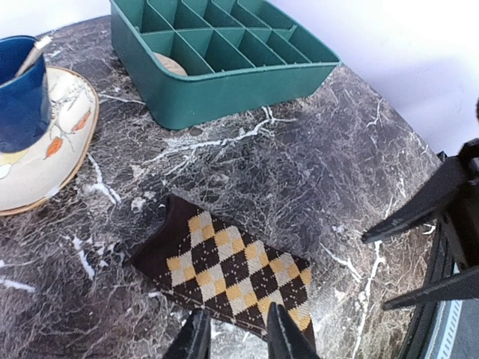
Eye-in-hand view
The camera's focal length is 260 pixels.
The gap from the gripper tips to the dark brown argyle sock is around 12 centimetres.
